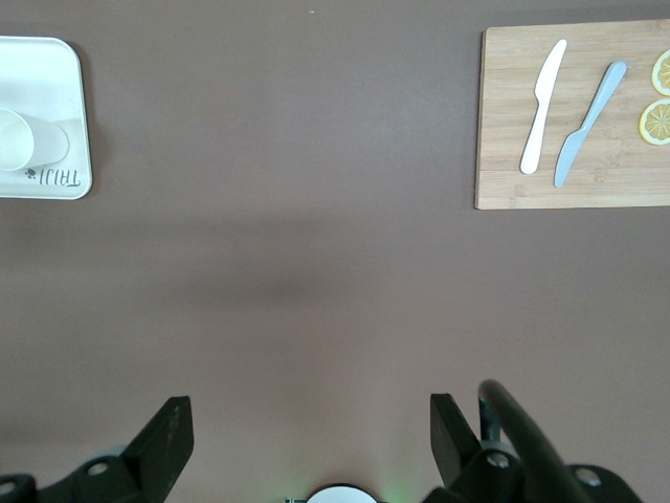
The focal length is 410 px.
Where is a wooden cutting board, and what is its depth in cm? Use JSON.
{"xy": [514, 157], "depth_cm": 55.9}
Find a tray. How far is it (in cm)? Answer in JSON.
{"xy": [62, 115], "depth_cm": 57.5}
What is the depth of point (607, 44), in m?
0.527
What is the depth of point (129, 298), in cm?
63.8
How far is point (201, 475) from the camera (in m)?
0.708
